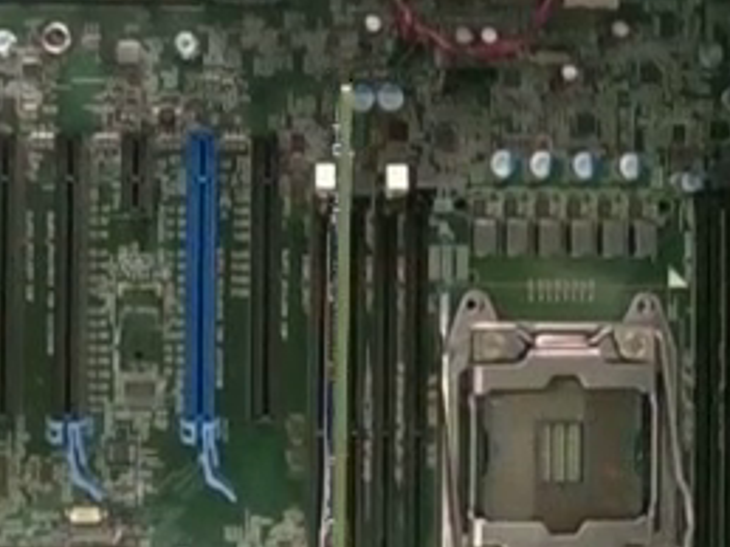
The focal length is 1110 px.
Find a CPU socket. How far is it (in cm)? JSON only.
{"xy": [559, 452], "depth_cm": 35.7}
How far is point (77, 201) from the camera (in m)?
0.353
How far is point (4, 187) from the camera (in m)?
0.349
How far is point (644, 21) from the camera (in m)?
0.364
